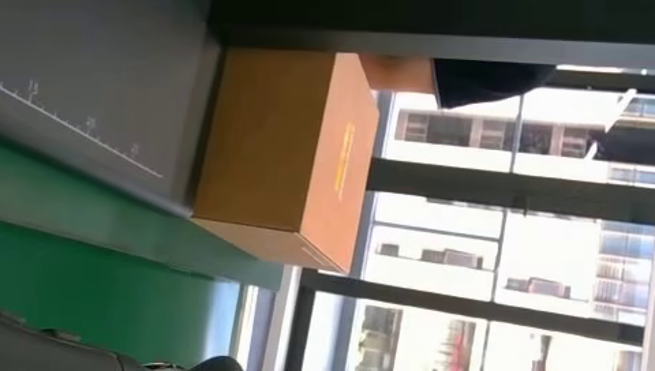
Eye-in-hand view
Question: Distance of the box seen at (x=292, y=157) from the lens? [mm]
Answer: 483 mm

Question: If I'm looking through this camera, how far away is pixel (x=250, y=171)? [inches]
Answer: 19.1 in

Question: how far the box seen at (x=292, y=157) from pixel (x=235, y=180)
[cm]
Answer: 5.1 cm

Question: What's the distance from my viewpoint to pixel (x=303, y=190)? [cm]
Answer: 47.8 cm

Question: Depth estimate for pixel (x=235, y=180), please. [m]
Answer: 0.484 m

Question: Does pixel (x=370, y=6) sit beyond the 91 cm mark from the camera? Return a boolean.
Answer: false

